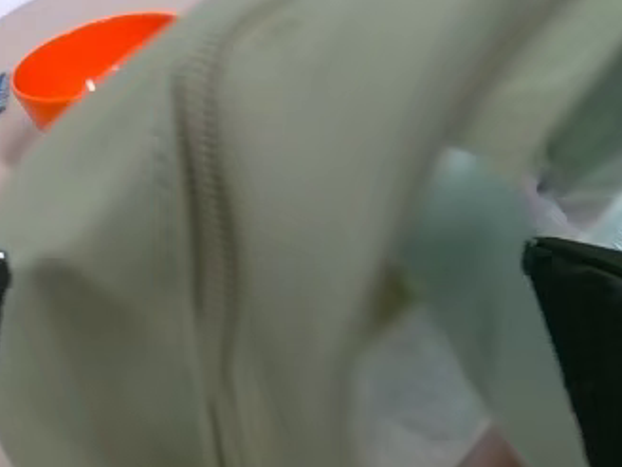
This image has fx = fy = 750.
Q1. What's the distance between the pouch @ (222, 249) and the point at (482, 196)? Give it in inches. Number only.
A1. 1.5

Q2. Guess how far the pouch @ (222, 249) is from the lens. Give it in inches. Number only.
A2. 4.1

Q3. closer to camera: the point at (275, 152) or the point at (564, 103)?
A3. point at (275, 152)

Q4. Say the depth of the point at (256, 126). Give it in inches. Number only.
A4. 3.8

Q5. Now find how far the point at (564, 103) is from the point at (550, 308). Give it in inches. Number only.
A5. 1.3

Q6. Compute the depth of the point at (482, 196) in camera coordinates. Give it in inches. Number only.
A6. 4.4

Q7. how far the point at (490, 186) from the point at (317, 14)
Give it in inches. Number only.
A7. 1.4

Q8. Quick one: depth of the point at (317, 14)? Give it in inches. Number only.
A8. 4.1

